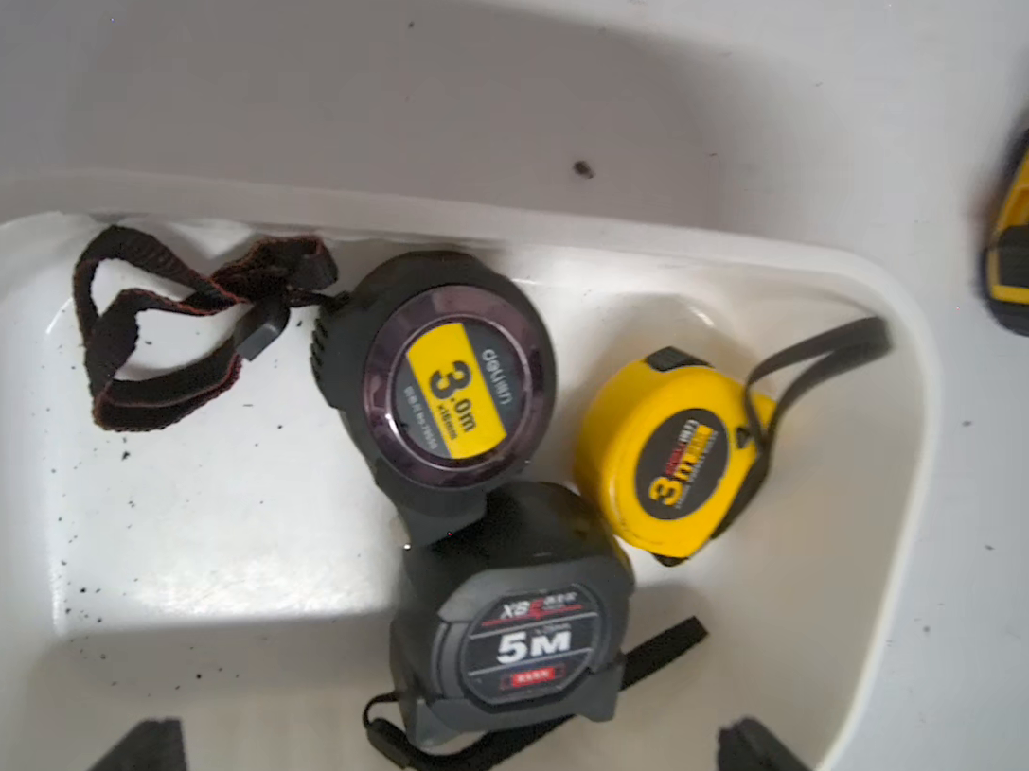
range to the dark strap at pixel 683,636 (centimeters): 22.9
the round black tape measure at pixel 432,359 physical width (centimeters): 5.4
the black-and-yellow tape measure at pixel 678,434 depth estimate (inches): 7.5
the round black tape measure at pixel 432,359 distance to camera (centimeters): 15.4
